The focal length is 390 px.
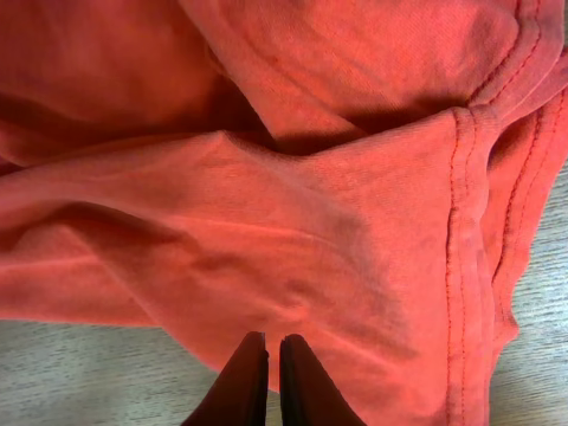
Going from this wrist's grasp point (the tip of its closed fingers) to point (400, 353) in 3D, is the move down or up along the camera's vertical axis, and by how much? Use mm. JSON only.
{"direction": "down", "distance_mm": 29}

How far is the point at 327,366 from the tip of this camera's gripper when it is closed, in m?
0.103

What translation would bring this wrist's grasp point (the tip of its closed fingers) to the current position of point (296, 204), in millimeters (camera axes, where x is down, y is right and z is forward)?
(-38, 8, 71)

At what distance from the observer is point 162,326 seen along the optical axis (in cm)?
19.4

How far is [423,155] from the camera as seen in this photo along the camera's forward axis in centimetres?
14.1

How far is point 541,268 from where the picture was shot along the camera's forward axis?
0.172 meters

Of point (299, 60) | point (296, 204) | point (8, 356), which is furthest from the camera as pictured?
point (8, 356)

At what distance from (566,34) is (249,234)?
15.2cm

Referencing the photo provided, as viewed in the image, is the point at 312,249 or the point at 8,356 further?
the point at 8,356

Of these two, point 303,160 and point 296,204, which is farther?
point 296,204

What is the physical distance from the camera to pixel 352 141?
14.3cm

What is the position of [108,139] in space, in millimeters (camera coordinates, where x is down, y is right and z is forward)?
(-37, -88, 188)

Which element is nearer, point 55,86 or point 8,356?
point 55,86

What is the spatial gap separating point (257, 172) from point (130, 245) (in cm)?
7.7

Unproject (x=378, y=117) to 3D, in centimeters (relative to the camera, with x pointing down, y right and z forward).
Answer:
(-3.6, 3.5, 14.4)

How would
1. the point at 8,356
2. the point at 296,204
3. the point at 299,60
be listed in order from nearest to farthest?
1. the point at 299,60
2. the point at 296,204
3. the point at 8,356

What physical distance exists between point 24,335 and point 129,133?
14.2cm

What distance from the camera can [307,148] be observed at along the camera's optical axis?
14.7 cm

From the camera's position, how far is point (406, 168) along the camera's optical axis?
0.143m

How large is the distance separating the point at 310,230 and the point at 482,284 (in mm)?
77

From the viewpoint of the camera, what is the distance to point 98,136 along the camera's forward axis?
0.189 m

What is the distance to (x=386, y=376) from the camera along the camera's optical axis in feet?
0.597

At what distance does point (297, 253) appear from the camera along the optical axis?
0.586 ft

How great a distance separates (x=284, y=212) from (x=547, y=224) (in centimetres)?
11.3

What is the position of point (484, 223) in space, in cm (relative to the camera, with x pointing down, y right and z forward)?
(0.4, 8.5, 16.5)

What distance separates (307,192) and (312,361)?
0.088 meters

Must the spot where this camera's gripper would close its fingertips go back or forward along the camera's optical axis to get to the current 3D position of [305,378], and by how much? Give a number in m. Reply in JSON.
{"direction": "back", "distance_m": 0.026}
